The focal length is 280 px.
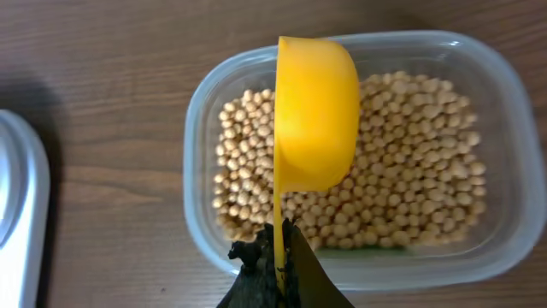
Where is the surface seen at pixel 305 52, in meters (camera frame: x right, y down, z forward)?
(0.013, -0.037, 0.101)

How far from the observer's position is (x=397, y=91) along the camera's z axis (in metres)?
0.15

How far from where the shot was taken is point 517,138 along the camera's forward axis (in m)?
0.12

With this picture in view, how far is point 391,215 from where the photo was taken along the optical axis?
14.5 cm

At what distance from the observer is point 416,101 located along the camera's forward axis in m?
0.15

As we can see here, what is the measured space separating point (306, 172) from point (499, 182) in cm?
9.7

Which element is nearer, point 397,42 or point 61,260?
point 397,42

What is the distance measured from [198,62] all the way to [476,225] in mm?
218

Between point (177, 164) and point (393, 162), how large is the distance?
0.16 meters

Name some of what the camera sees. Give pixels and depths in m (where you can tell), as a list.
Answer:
- clear plastic tub (198, 154)
- bright yellow scoop (315, 111): 0.096 m
- beans (410, 171): 0.148 m
- scale (17, 223): 0.205 m

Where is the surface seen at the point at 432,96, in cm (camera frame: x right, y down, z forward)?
(8.6, -3.0, 14.6)

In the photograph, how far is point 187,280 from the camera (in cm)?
20.2

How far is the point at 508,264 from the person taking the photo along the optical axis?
0.365ft

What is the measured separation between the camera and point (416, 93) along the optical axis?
149 mm

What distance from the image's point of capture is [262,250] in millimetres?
75

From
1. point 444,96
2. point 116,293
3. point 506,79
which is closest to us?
point 506,79

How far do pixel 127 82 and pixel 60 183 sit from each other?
0.10 metres

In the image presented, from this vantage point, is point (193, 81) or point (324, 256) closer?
point (324, 256)
